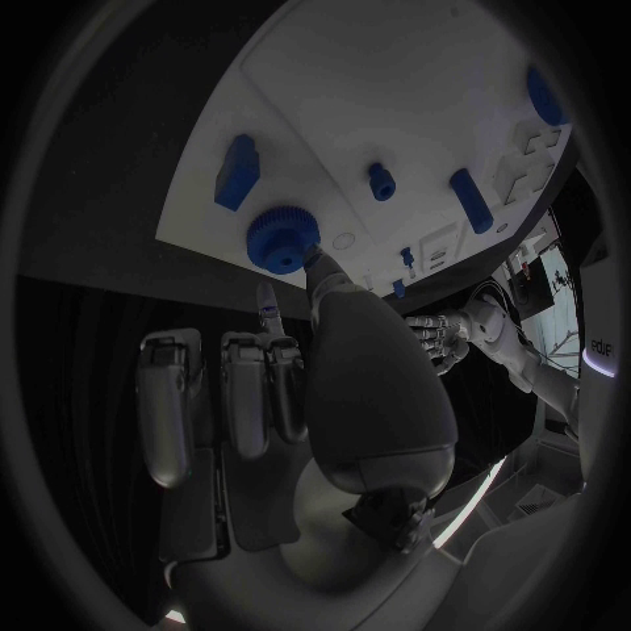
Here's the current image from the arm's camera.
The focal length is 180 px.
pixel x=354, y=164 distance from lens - 8cm
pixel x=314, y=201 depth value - 12cm
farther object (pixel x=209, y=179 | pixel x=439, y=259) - Pixel x=439, y=259
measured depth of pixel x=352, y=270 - 23cm
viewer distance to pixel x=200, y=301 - 21cm
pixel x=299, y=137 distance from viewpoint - 8cm
